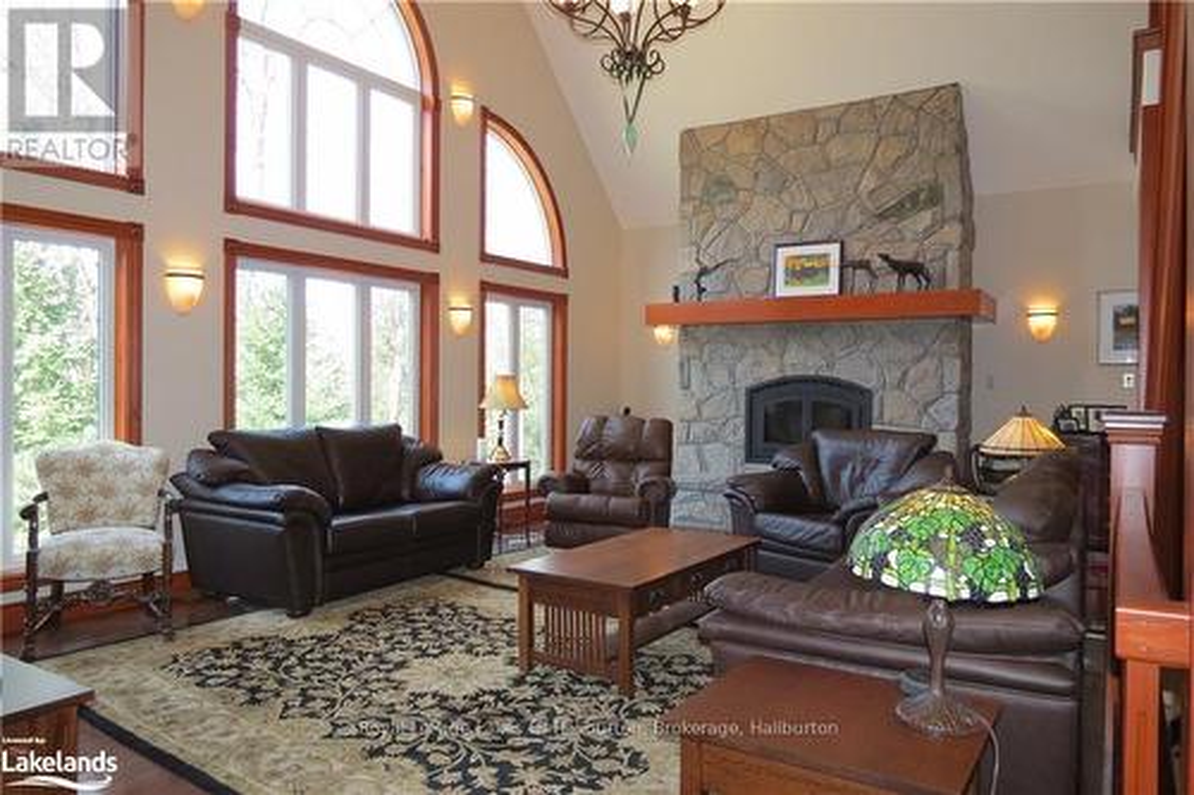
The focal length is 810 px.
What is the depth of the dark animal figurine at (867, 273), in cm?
699.4
